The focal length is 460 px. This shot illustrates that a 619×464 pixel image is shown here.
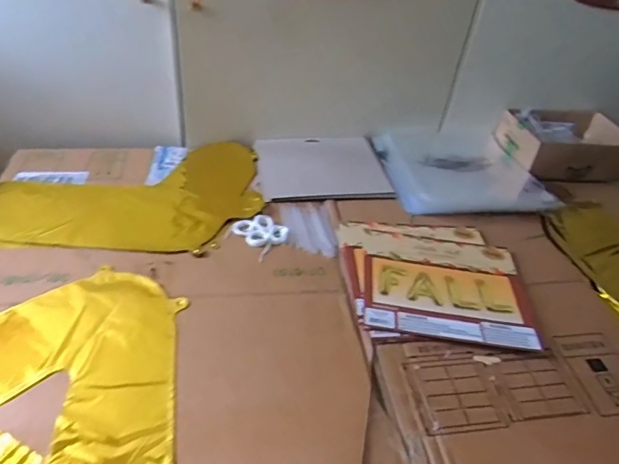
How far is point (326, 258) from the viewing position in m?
0.610

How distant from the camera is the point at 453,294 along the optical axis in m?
0.582

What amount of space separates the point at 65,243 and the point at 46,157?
0.786ft

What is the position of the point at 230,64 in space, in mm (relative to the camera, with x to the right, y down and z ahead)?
(-142, -300, 807)

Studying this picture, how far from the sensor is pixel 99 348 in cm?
47.7

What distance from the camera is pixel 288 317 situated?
0.523 m

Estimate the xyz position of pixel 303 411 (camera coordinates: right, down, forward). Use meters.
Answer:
(-0.006, 0.167, 0.450)

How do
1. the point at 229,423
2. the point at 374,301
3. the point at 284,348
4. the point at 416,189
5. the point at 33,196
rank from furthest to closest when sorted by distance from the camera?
the point at 416,189 → the point at 33,196 → the point at 374,301 → the point at 284,348 → the point at 229,423

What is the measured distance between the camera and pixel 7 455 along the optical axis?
15.73 inches

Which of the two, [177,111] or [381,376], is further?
[177,111]

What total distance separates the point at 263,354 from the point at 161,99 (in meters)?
0.477

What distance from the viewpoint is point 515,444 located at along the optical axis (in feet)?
1.534

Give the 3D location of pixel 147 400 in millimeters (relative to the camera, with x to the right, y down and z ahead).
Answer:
(-153, 157, 442)

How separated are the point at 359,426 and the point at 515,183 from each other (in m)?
0.543

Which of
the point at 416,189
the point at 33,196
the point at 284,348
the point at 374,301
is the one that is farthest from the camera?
the point at 416,189

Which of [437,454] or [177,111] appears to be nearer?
[437,454]

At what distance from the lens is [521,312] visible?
1.905 feet

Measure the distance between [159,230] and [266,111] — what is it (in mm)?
378

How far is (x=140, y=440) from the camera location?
0.416 metres

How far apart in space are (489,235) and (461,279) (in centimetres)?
13.0

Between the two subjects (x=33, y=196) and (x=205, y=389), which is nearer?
(x=205, y=389)

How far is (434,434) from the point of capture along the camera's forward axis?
0.467m

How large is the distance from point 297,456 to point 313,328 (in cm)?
13.2
